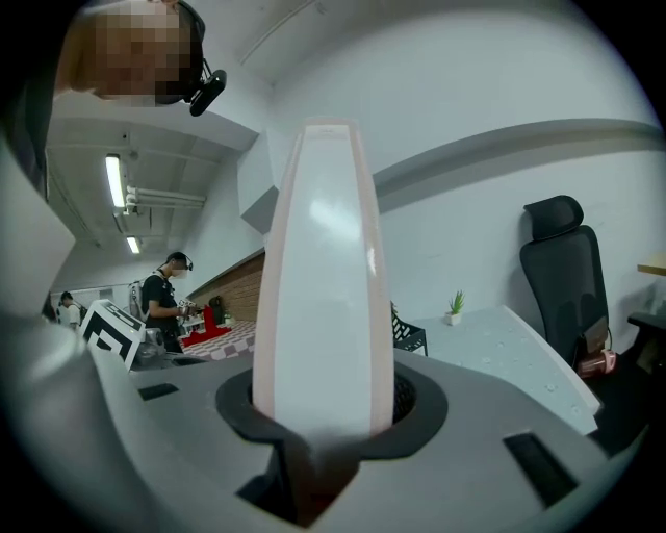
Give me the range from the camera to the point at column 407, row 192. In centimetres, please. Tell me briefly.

Somewhere near 72.5 centimetres.

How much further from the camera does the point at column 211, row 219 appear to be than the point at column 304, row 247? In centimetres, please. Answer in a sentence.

Depth difference is 189.5 centimetres.

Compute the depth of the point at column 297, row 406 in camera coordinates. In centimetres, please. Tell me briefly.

Estimated at 4.6 centimetres.

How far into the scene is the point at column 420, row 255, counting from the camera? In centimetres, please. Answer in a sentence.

The camera is 72.0 centimetres from the point at column 420, row 255.

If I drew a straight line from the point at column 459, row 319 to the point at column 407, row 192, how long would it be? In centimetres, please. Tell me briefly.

Looks like 64.5 centimetres.

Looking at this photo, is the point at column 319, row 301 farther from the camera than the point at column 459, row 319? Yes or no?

no

